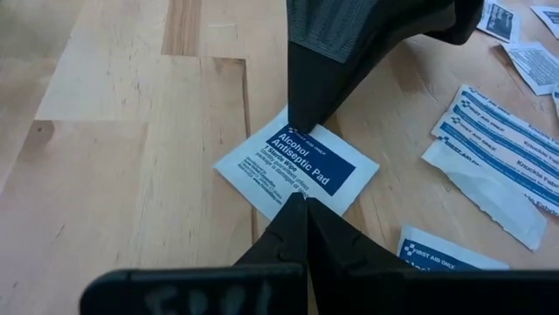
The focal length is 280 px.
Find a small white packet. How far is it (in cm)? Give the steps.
Location: (286, 162)
Endpoints: (250, 136), (346, 208)
Apparent size = √((346 − 250)² + (208 − 136)²) = 120 px
True size ≈ 5.3 cm
Depth = focal length × true size ÷ apparent size = 280 × 5.3 ÷ 120 = 12.4 cm
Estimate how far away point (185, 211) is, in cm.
11.0
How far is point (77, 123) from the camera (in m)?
0.12
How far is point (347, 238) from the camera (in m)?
0.07
